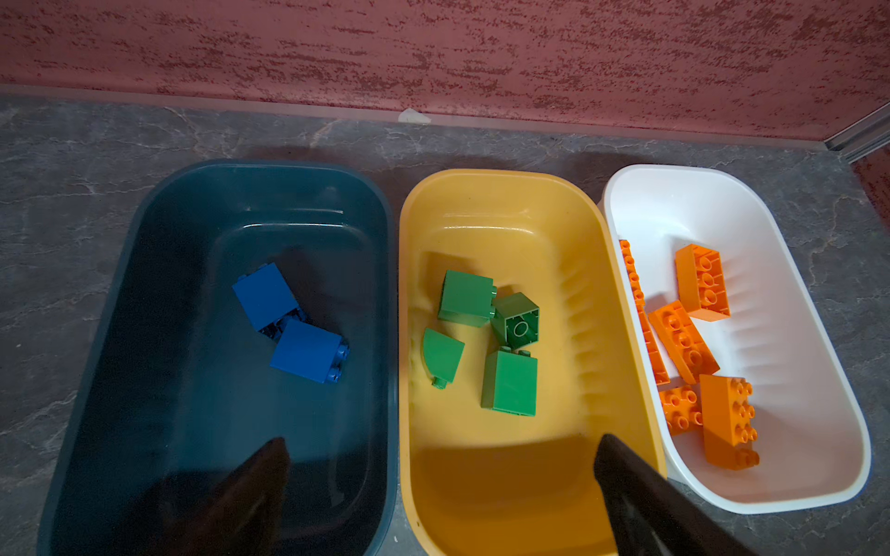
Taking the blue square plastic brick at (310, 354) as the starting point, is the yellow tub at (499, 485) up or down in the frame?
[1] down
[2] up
[1]
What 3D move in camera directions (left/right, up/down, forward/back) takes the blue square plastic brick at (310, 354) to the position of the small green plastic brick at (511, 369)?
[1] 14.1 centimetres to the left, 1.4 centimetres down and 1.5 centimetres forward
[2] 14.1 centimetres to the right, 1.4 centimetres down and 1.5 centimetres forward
[2]
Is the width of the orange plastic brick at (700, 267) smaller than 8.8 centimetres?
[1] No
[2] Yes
[2]
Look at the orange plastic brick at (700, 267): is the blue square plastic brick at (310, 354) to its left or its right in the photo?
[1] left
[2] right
[1]
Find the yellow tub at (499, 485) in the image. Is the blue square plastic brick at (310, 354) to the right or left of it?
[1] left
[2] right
[1]
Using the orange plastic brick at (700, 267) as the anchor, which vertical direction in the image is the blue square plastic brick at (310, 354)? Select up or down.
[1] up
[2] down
[2]
